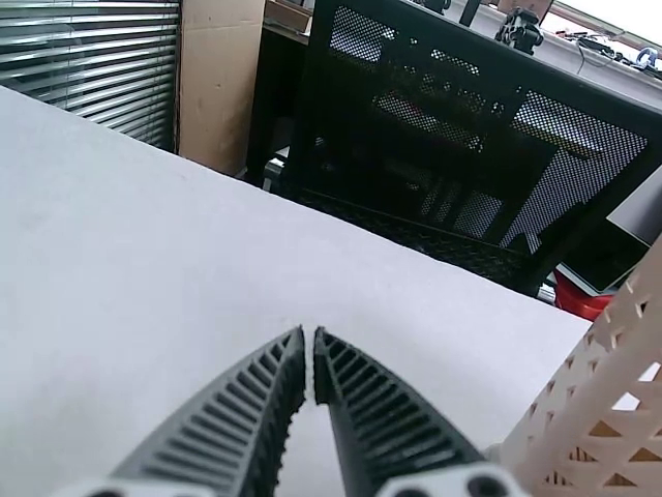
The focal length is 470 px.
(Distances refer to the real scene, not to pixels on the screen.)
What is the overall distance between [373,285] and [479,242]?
1.182ft

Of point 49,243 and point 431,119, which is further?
point 431,119

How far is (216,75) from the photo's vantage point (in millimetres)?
1028

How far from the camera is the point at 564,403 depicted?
0.190 metres

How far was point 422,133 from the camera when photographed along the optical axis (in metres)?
0.564

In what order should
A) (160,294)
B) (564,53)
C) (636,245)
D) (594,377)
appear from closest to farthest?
(594,377)
(160,294)
(636,245)
(564,53)

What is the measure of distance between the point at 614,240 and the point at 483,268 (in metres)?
0.814

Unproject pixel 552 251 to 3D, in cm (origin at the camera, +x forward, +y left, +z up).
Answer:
(66.2, -31.1, -0.2)

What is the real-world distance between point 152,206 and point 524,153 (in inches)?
16.61

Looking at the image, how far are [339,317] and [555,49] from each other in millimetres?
1796

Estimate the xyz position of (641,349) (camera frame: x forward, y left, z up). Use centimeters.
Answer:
(16.2, -10.7, -3.4)

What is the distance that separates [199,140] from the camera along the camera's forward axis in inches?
41.06

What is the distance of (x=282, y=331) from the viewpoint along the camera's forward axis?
282 millimetres

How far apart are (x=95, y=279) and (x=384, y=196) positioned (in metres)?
0.436

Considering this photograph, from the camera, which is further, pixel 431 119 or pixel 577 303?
pixel 577 303

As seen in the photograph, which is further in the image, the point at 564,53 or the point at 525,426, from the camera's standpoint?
the point at 564,53

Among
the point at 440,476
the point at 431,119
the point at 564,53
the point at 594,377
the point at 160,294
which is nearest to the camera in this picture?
the point at 440,476

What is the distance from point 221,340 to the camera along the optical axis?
26.2 cm

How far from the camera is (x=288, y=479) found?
0.209 m

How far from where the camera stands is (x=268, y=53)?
126.3 centimetres

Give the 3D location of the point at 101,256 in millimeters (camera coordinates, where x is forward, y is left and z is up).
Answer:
(284, 139, -4)

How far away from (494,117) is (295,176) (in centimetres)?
29.9

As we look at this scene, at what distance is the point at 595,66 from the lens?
5.636 feet
